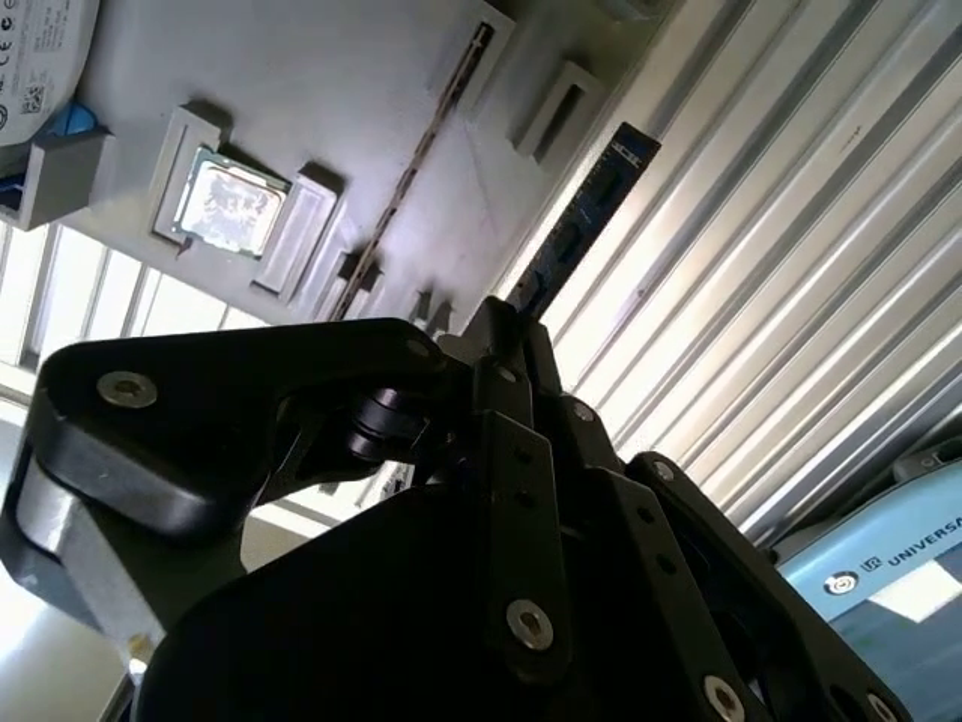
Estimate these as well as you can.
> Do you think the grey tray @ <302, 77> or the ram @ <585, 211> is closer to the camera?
The ram.
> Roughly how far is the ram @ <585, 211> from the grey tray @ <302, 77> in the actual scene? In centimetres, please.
~13.9 centimetres.
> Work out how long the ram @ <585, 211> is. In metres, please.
~0.050 metres.
